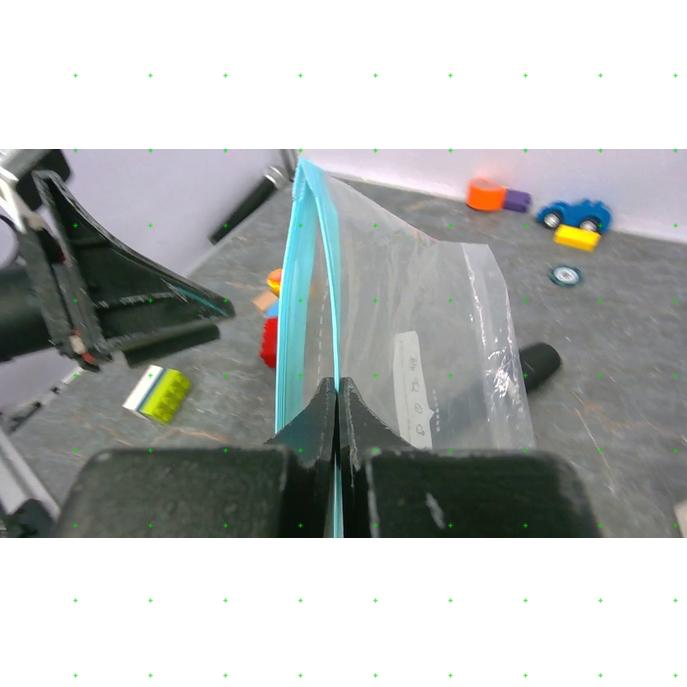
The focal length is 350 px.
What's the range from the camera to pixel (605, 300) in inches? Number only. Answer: 17.1
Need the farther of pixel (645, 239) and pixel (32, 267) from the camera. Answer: pixel (645, 239)
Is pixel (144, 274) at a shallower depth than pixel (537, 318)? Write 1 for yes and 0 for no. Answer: 1
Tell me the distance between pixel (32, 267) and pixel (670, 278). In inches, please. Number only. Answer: 25.2
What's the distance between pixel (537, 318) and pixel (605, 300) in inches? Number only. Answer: 3.4
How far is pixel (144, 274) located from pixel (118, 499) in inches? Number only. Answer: 8.4
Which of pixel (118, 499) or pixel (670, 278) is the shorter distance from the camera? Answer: pixel (118, 499)
